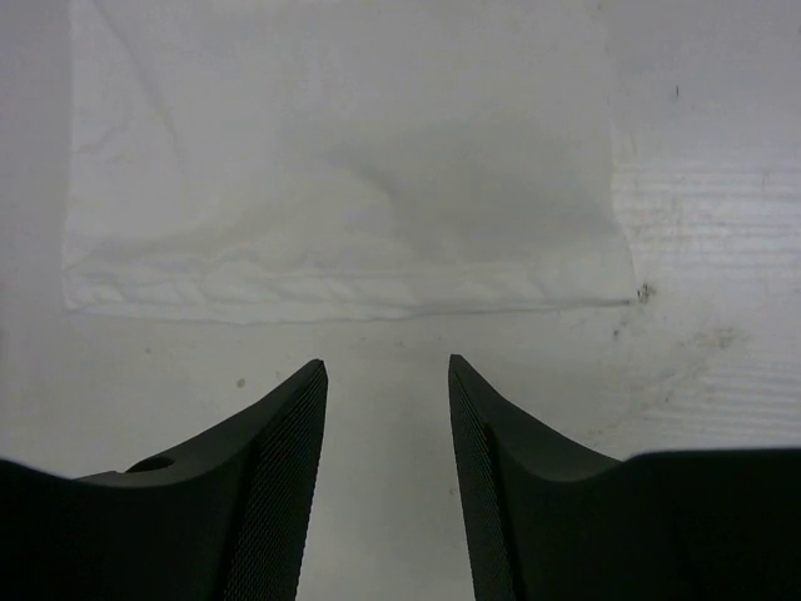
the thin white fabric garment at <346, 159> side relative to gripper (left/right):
Left
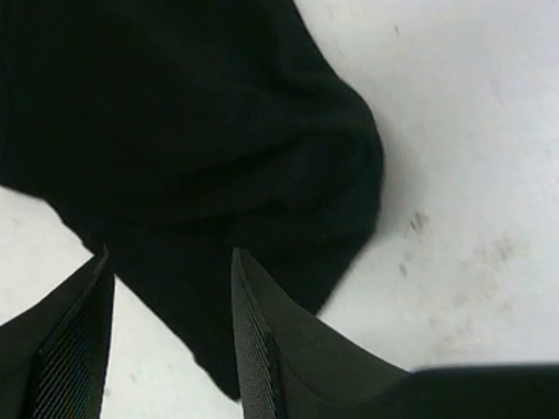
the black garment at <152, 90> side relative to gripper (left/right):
Left
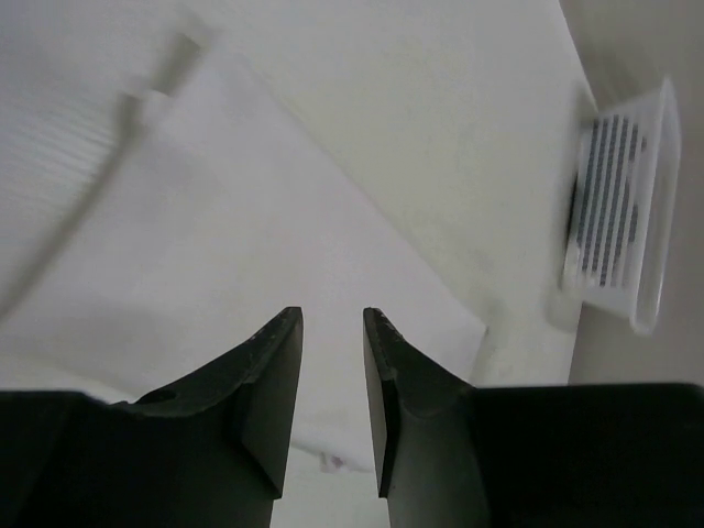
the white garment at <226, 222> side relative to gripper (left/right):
Left
